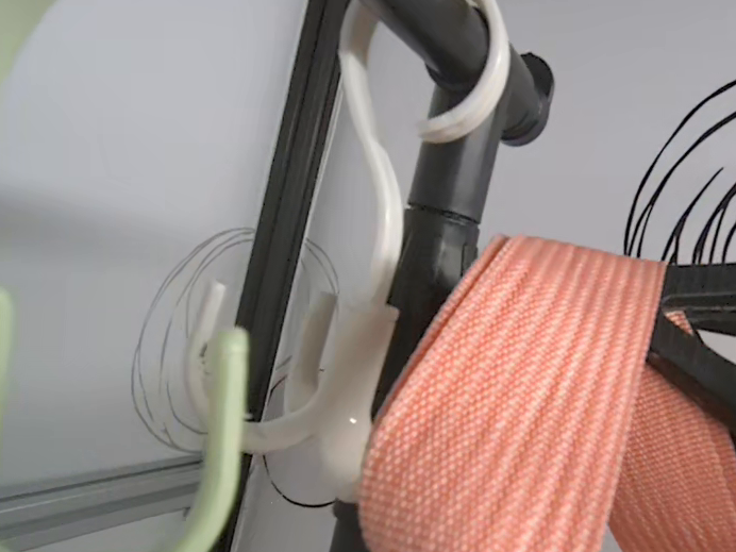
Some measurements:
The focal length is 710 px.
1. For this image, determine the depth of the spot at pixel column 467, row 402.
It's about 11.4 cm away.
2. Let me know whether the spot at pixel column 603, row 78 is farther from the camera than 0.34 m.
Yes
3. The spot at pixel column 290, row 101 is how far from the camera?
Somewhere near 65.1 cm.
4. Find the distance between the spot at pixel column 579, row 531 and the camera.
I'd say 9.4 cm.
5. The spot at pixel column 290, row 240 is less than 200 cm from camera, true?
Yes
